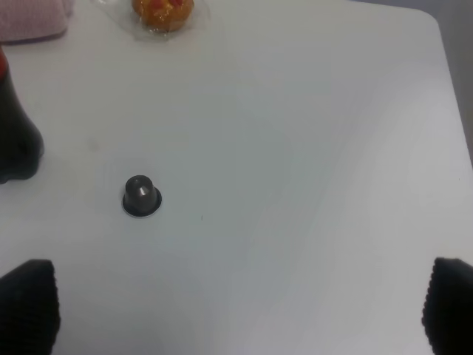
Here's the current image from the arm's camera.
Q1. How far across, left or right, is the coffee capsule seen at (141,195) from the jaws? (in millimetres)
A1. left by 79 millimetres

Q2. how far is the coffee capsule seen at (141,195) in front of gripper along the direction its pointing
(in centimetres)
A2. about 26.1 centimetres

